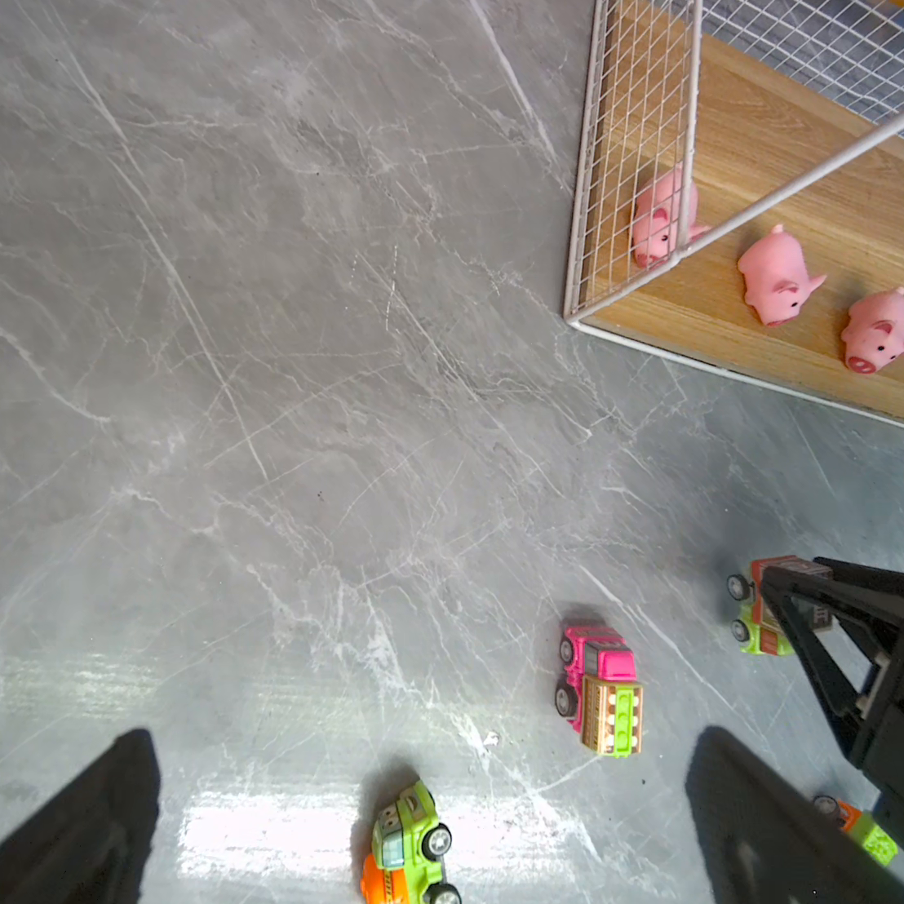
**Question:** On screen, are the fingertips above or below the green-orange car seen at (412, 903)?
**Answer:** above

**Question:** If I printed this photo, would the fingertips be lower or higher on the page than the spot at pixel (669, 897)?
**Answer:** higher

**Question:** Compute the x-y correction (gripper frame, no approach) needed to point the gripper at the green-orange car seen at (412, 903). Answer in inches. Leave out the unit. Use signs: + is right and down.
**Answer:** -0.2, 6.6

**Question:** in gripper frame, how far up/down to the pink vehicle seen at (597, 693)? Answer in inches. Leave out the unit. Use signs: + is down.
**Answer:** 4.7

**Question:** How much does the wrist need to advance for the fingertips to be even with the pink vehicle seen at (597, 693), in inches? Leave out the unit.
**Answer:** 4.5

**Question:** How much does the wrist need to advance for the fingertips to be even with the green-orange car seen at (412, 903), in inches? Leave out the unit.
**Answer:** 2.4

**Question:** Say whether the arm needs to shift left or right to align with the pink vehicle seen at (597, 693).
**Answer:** right

